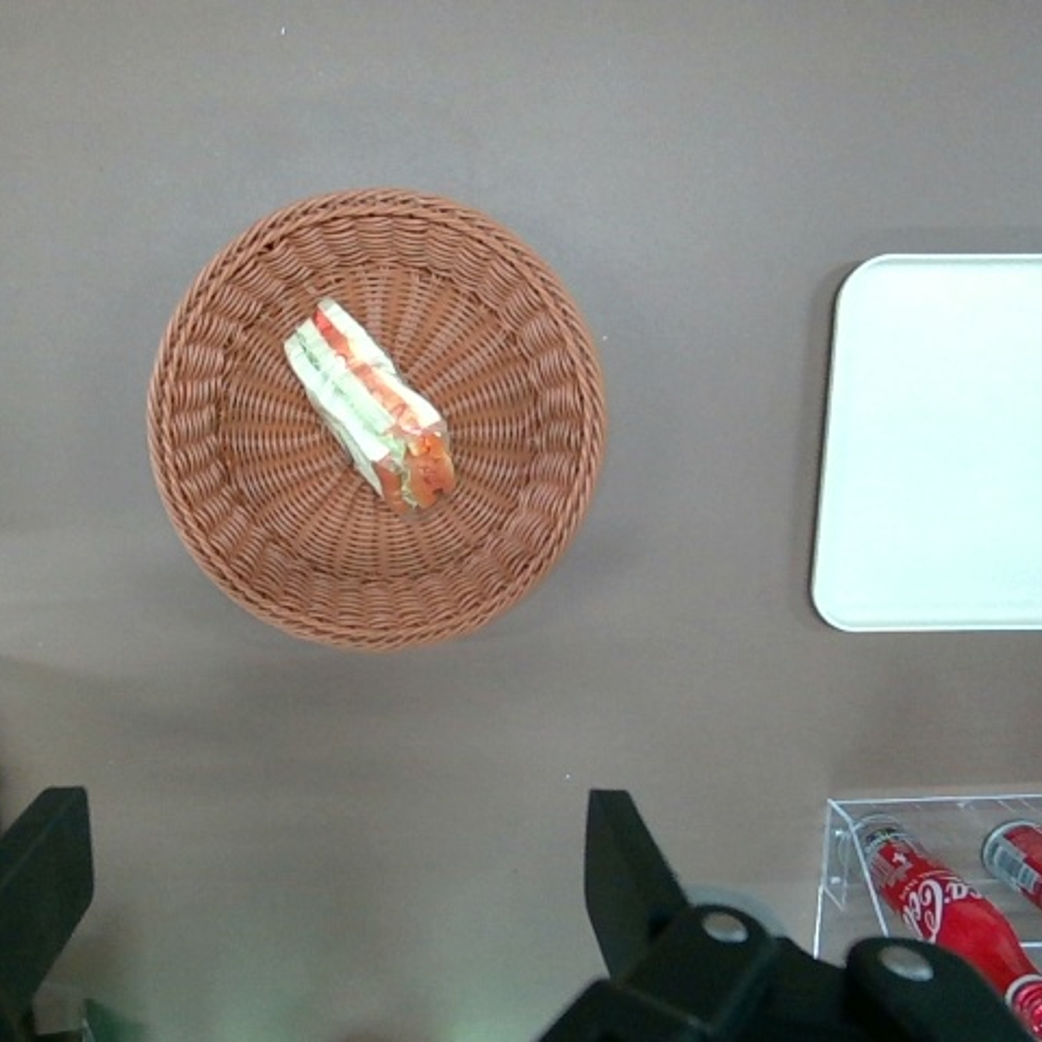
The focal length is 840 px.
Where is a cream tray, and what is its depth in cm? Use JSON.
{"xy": [964, 443], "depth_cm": 59.5}
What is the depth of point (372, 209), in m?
0.514
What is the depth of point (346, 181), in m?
0.563
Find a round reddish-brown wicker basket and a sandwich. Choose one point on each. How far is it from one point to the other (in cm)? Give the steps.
Round reddish-brown wicker basket: pixel (215, 467), depth ≈ 57.7 cm
Sandwich: pixel (370, 409), depth ≈ 48.0 cm
Offset across the image ≈ 11.3 cm
Depth offset = 57.7 - 48.0 = 9.7 cm
Total distance = √(offset across the image² + depth offset²) = √(11.3² + 9.7²) = 14.9 cm
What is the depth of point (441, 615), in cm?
57.1
